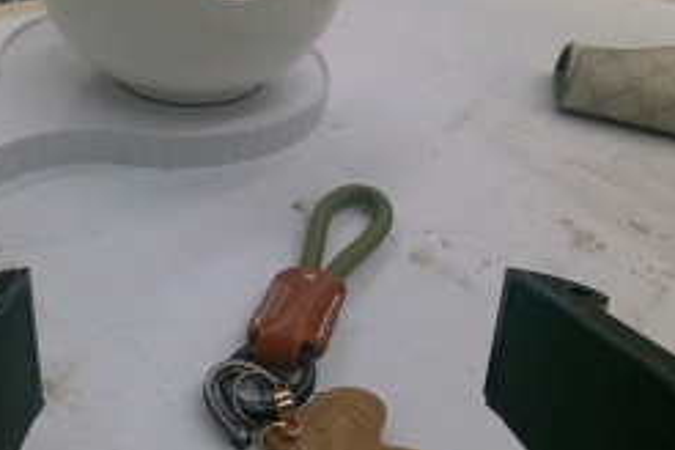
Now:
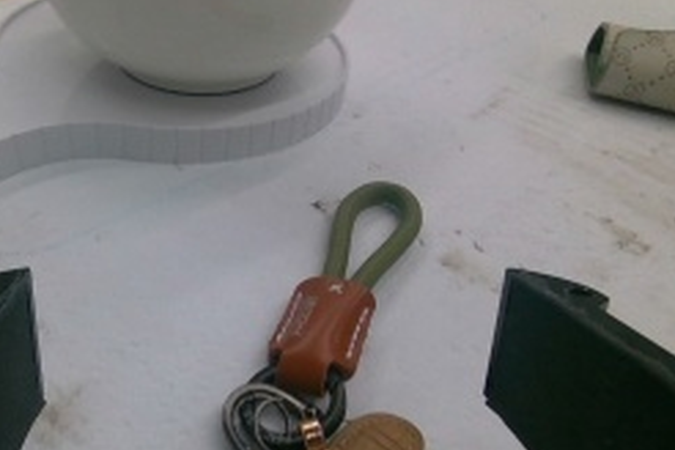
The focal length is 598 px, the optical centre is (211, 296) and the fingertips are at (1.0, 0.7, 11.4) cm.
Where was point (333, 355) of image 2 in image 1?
[305, 335]
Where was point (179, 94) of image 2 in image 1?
[171, 105]
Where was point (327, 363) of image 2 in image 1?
[300, 341]
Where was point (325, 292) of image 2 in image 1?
[300, 280]
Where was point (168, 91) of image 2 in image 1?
[161, 102]
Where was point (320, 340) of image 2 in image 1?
[294, 322]
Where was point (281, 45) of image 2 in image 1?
[265, 59]
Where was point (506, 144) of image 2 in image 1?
[476, 152]
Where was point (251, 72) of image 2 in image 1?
[237, 84]
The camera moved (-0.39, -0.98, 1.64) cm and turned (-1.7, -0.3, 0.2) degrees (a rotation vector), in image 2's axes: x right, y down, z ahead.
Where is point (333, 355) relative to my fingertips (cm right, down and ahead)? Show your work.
Same point in image 1: (305, 335)
Lens distortion: small
Corrected for the turn = (305, 335) rotated by (1.7, 0.3, -0.2) degrees = (308, 317)
Parallax in y = 317 - 355 = -38 px
Pixels from centre = 317 - 296 = 21 px
Depth = (focal length · move down - pixels from centre · move ahead) / parallax = (598 · (-0.98) - 21 · 1.64) / (-38) = (-586.04 - 34.44) / (-38) = -620.48 / (-38) = 16.3 cm
Right of the camera = (x - centre x) · depth / focal length = (333 - 211) · 16.3 / 598 = 3.3 cm
Down from the camera = (y - centre y) · depth / focal length = (355 - 296) · 16.3 / 598 = 1.6 cm
Offset = (right, down, depth) - fingertips = (3.3, 1.6, 16.3) - (1.0, 0.7, 11.4) = (2.3, 0.9, 4.9) cm
Between the fingers? no
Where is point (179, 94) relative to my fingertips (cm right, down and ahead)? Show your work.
Same point in image 1: (171, 105)
Lens distortion: small
Corrected for the turn = (171, 105) rotated by (1.7, 0.3, -0.2) degrees = (173, 85)
Parallax in y = 85 - 94 = -9 px, too small to triangulate
Depth ≈ 25.1 cm
Right of the camera = (x - centre x) · depth / focal length = (179 - 211) · 25.1 / 598 = -1.3 cm
Down from the camera = (y - centre y) · depth / focal length = (94 - 296) · 25.1 / 598 = -8.5 cm
Offset = (right, down, depth) - fingertips = (-1.3, -8.5, 25.1) - (1.0, 0.7, 11.4) = (-2.3, -9.2, 13.7) cm
Between the fingers? no
